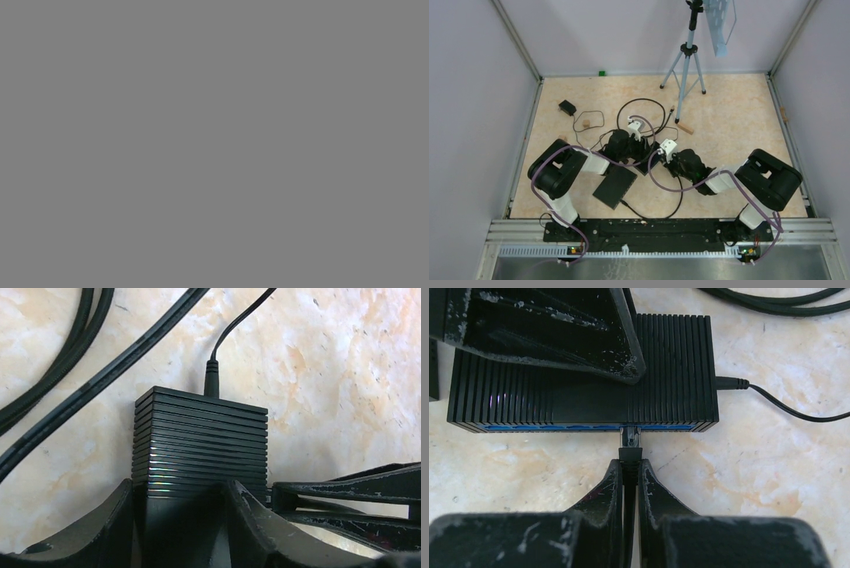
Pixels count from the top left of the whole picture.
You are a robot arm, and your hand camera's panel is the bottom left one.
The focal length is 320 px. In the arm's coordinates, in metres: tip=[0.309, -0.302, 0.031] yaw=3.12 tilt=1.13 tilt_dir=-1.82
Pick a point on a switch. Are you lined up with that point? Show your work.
Switch: pixel (199, 441)
Going straight down, the gripper lands at: (184, 488)
Error right in the picture ≈ 0.006 m
Error up in the picture ≈ 0.023 m
Picture right, in the arm's axes = (cos(yaw), sin(yaw)) = (cos(3.12), sin(3.12)) = (-1.000, 0.022)
Picture up, in the arm's axes = (-sin(yaw), cos(yaw)) = (-0.022, -1.000)
Move = error right * picture right + error up * picture up = 0.006 * (-1.000, 0.022) + 0.023 * (-0.022, -1.000) = (-0.007, -0.023) m
New position = tip + move = (0.309, -0.302) + (-0.007, -0.023) = (0.302, -0.325) m
Length of the move = sqrt((-0.007)^2 + (-0.023)^2) = 0.024 m
Lined up (within 0.02 m)? 0.024 >= 0.02, so no
